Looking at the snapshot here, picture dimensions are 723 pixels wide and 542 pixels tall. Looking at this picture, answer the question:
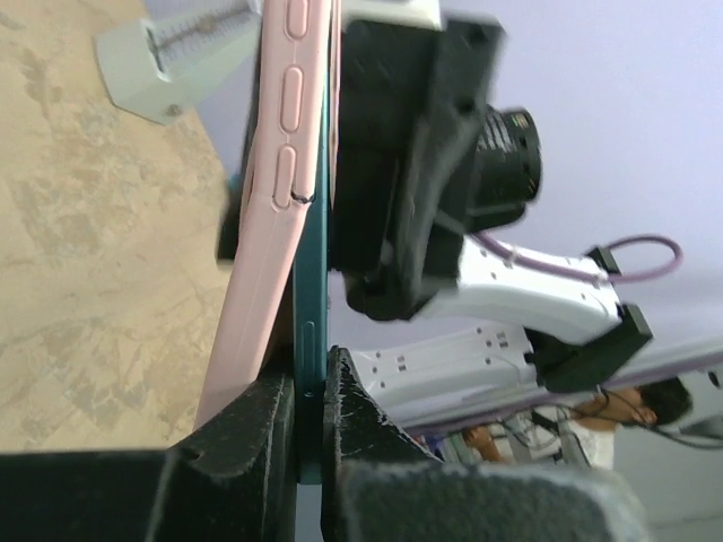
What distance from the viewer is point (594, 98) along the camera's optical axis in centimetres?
68.8

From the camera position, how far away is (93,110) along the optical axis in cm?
51.5

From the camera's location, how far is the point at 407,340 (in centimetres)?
84.5

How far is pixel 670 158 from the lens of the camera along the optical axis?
2.309 ft

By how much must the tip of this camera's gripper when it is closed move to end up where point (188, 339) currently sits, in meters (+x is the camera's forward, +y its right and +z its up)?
(0.394, -0.183, -0.052)

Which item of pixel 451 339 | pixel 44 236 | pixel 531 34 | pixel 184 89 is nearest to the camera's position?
pixel 44 236

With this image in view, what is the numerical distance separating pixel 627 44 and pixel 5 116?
28.85 inches

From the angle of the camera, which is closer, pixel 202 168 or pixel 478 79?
pixel 478 79

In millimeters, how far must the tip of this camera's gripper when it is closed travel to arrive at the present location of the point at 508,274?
259

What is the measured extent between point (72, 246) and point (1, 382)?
0.14 meters

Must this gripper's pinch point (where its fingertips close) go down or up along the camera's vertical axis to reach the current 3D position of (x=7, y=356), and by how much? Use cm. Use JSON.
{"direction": "down", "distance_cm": 3.7}

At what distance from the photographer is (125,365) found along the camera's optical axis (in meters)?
0.44

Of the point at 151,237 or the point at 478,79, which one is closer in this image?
the point at 478,79

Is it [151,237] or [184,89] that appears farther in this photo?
[184,89]

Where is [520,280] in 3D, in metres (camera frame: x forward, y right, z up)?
(0.376, 0.121, -0.007)

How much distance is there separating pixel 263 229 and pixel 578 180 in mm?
723

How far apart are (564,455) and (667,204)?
467 mm

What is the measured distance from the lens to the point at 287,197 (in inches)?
3.85

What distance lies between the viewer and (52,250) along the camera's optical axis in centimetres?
40.9

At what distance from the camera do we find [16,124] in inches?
16.30

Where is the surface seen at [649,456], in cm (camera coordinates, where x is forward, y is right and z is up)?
(276.0, 160.9, -104.2)

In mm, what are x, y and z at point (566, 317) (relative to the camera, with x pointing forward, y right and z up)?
(405, 168, -39)

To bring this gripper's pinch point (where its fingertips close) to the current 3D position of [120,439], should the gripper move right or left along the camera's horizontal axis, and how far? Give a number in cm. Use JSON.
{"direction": "left", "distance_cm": 19.7}

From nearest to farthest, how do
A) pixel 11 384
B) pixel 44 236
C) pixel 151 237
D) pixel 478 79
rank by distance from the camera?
pixel 478 79 → pixel 11 384 → pixel 44 236 → pixel 151 237

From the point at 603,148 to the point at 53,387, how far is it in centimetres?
73.1

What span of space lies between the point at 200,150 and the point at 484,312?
50.8 cm

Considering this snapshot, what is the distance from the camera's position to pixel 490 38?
19.1 cm
